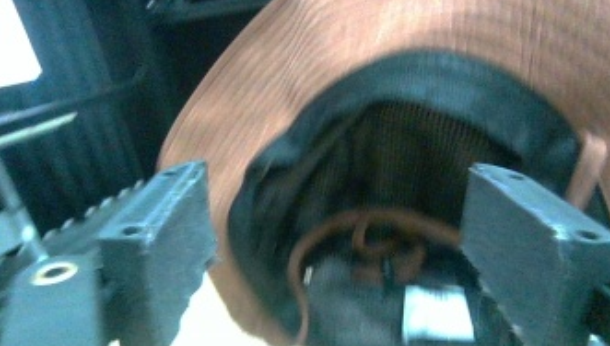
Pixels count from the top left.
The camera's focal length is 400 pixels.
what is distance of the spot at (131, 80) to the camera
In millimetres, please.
Roughly 1389mm from the viewpoint.
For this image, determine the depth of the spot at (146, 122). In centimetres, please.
That's 146.7cm.
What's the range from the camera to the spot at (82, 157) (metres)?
Roughly 2.233m from the viewpoint.
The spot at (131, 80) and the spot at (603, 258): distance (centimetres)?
Approximately 151.5cm.
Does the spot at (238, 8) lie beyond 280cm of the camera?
no
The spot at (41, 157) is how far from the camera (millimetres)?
2022mm or so.
